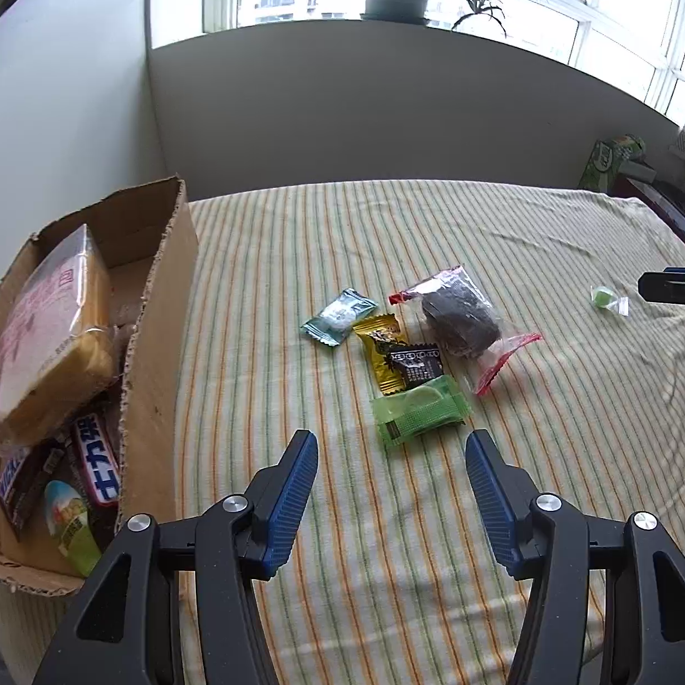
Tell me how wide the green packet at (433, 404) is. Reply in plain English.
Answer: I'd estimate 2.1 cm.
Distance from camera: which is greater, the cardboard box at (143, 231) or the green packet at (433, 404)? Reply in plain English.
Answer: Probably the cardboard box.
